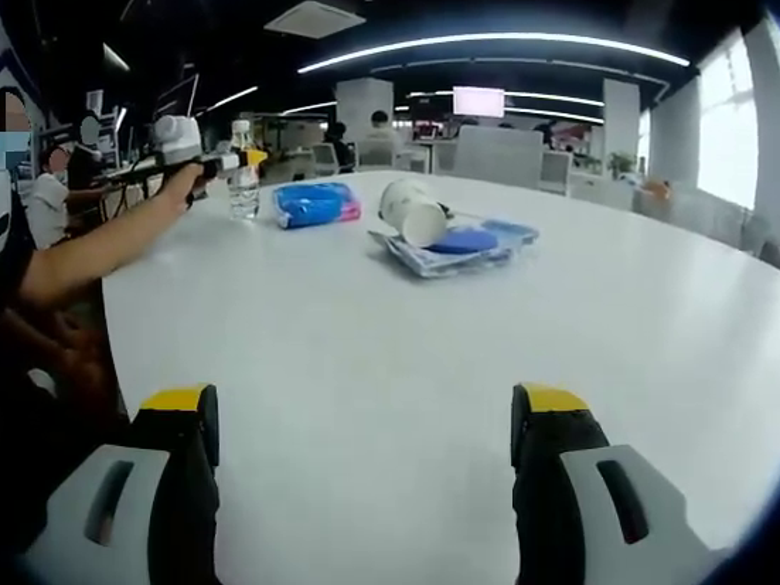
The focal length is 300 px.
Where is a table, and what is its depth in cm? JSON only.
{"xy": [445, 350], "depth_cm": 19.6}
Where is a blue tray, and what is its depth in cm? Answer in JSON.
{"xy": [490, 242], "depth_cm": 35.3}
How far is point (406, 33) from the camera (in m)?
3.633
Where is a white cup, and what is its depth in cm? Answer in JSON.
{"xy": [414, 213], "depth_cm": 32.1}
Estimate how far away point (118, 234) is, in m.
0.318
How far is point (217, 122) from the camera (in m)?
5.052
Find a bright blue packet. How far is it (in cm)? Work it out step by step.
Pixel: (317, 204)
Edges: (274, 208), (354, 198)
Apparent span = √((354 − 274)² + (208 − 198)²) = 81 px
True span ≈ 13.8 cm
Depth = focal length × true span / apparent span = 300 × 13.8 / 81 = 51.1 cm
